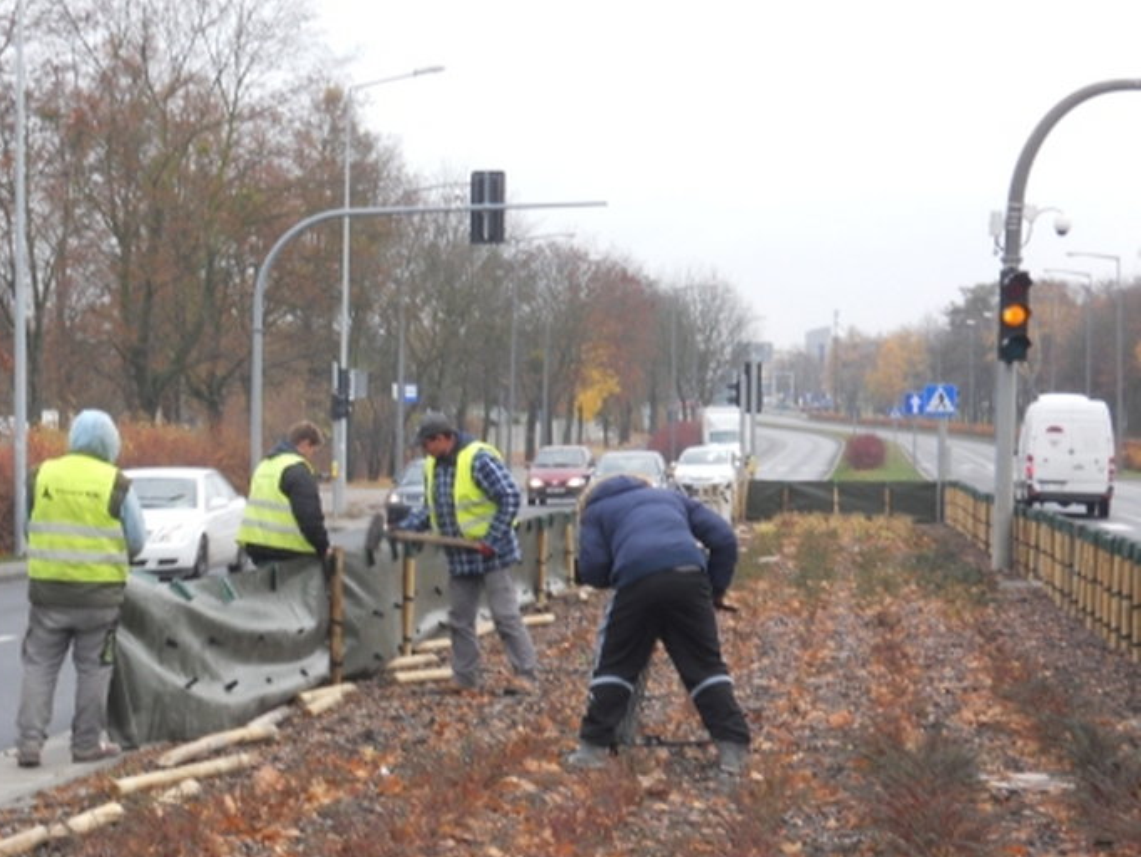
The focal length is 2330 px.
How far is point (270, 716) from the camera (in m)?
13.773
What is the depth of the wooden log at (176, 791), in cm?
1046.1
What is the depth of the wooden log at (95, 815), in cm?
946.5
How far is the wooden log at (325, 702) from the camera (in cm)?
1443.8
